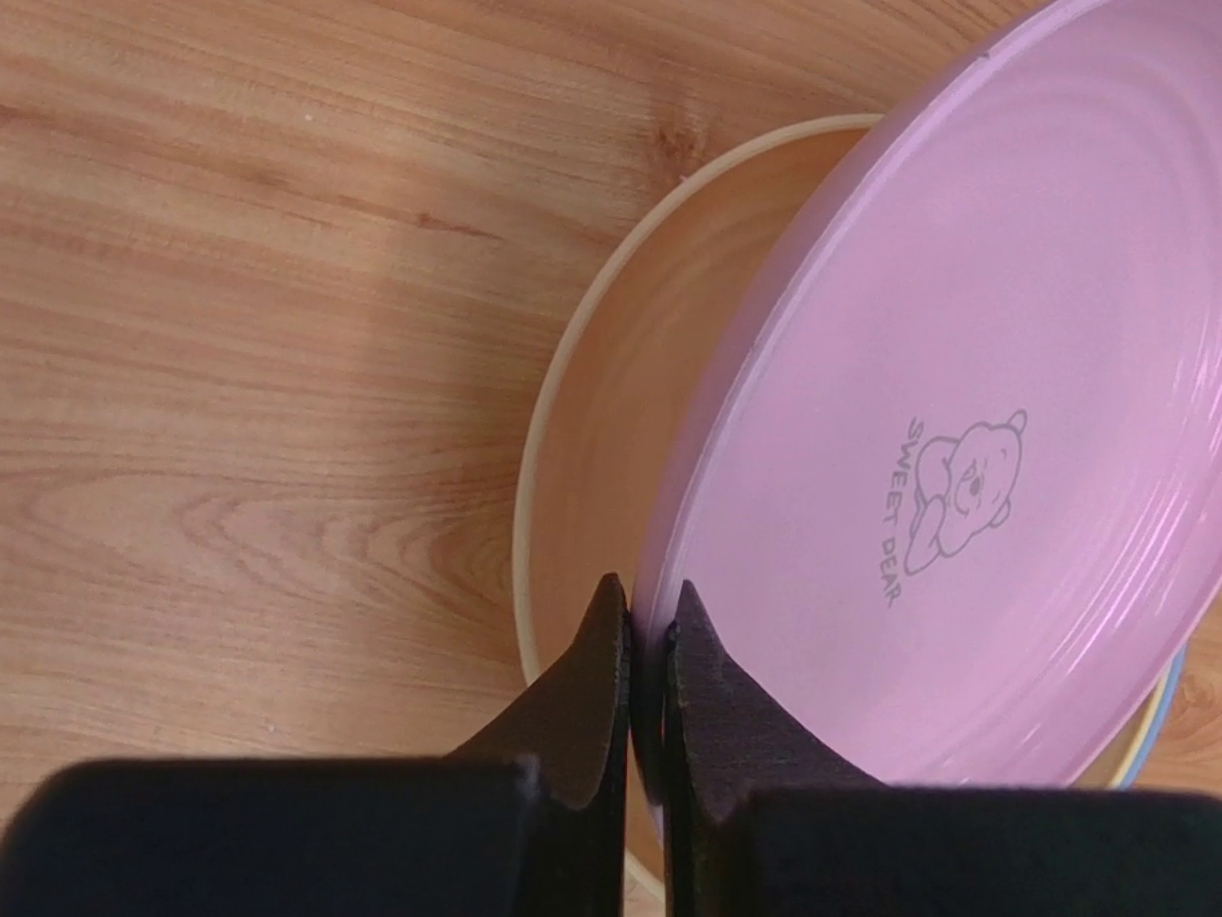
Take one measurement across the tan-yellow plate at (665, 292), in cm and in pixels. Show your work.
Real size ≈ 13.3 cm
Opposite edges: (516, 611), (769, 133)
Apparent size = √((769 − 516)² + (611 − 133)²) = 541 px
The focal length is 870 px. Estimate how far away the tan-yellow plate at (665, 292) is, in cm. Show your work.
Distance from the camera = focal length × real size / apparent size = 870 × 13.3 / 541 = 21.4 cm
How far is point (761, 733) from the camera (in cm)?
8.4
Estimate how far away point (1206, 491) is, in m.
0.216
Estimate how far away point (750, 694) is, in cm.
9.6
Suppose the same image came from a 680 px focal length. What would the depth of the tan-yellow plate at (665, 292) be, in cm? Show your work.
Distance from the camera = focal length × real size / apparent size = 680 × 13.3 / 541 = 16.7 cm
